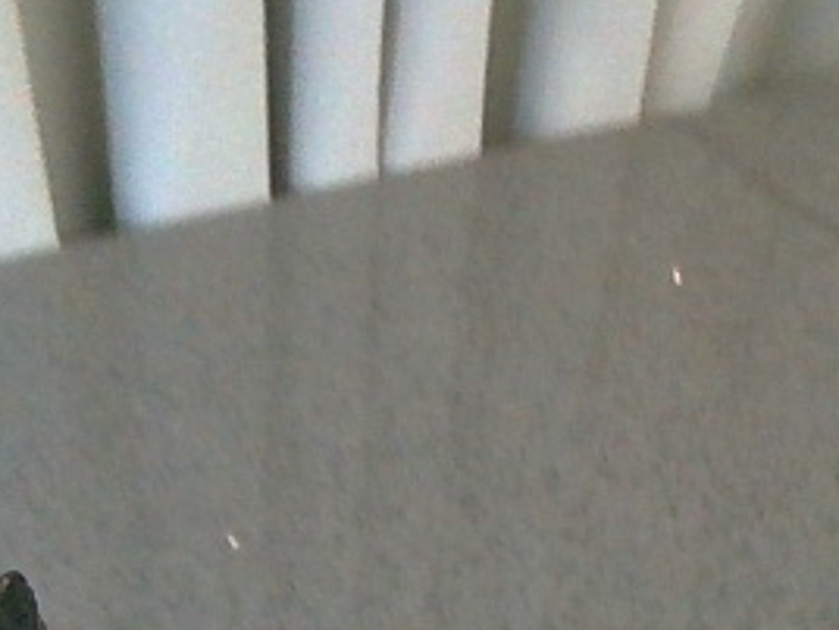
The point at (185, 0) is eleven centimetres above the table.
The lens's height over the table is thirty-one centimetres.
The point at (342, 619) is zero centimetres above the table.
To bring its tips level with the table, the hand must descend twenty-four centimetres.
